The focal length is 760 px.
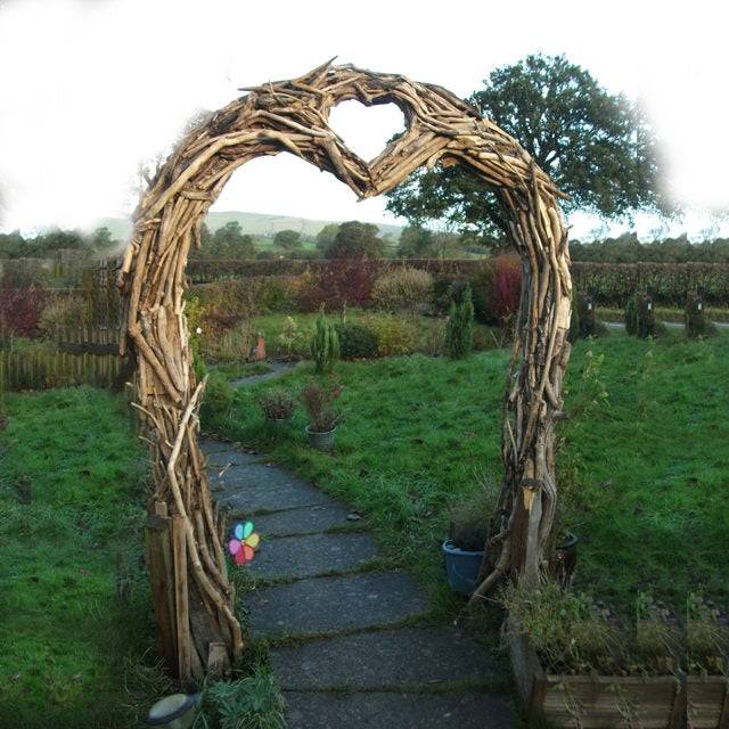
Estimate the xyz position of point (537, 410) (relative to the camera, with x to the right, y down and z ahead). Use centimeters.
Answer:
(89, 24, 390)

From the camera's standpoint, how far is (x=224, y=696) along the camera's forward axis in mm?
3258

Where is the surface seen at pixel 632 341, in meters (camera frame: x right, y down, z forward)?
(4.34, -0.38, 12.23)

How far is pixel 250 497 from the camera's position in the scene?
6.51 metres

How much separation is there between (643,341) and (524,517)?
924 centimetres

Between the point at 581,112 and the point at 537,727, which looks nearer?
the point at 537,727

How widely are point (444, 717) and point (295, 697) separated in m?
0.70

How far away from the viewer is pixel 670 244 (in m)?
27.2

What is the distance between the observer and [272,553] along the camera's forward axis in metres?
5.31

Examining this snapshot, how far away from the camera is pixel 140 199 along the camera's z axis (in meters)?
3.08

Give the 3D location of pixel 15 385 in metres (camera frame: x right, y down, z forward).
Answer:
(-5.12, 0.31, 11.09)

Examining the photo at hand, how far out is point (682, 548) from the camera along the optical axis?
489cm

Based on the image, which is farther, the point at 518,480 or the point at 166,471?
the point at 518,480

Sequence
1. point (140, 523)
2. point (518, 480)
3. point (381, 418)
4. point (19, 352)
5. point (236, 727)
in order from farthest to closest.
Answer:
1. point (19, 352)
2. point (381, 418)
3. point (140, 523)
4. point (518, 480)
5. point (236, 727)

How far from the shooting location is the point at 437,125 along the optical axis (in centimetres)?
345

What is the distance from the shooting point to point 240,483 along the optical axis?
22.6 ft

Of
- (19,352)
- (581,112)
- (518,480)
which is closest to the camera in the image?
(518,480)

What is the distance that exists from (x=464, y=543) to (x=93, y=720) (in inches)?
88.3

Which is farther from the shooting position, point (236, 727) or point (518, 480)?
point (518, 480)

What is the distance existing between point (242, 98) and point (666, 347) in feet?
32.5

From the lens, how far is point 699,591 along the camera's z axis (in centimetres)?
391

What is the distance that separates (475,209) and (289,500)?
2313cm

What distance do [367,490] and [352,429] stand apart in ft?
6.69
